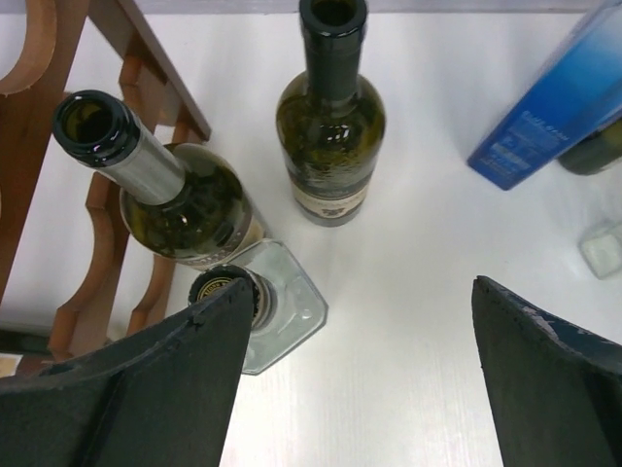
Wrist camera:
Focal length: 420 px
Going from the rack at <6, 125> to the foil-necked bottle at <156, 184>, what are the camera-frame left/right, up/down and forward/back distances? Give it in inches. Positive means right and up and forward. (2.5, -1.0, 0.5)
Find the rack at <6, 125> in the image. Is the wine bottle at <331, 125> to the right or left of it? right
